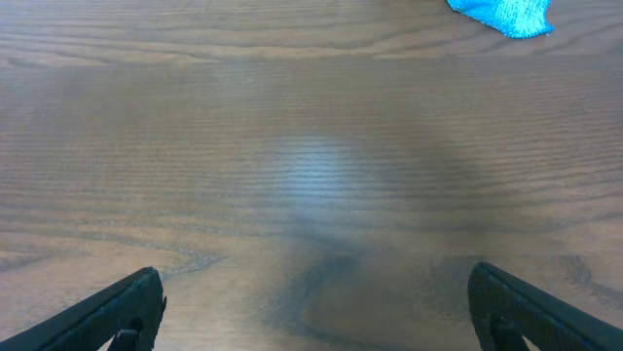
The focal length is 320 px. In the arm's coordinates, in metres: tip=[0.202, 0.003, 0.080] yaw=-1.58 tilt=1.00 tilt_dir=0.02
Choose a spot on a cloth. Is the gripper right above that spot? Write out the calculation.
Cloth: at (516, 16)
Where the gripper would land: (314, 328)
Gap right in the image ~ 0.186 m
Gap up in the image ~ 0.257 m
Image right, in the arm's axes = (cos(yaw), sin(yaw)) = (cos(-1.58), sin(-1.58)) = (-0.009, -1.000)
Image up, in the arm's axes = (-sin(yaw), cos(yaw)) = (1.000, -0.009)
Move = gap right * image right + gap up * image up = 0.186 * (-0.009, -1.000) + 0.257 * (1.000, -0.009) = (0.255, -0.188) m
New position = tip + move = (0.202, 0.003) + (0.255, -0.188) = (0.457, -0.185) m
Distance to move = sqrt(0.255**2 + (-0.188)**2) = 0.317 m
Lined up (within 0.02 m)? 0.317 >= 0.02, so no
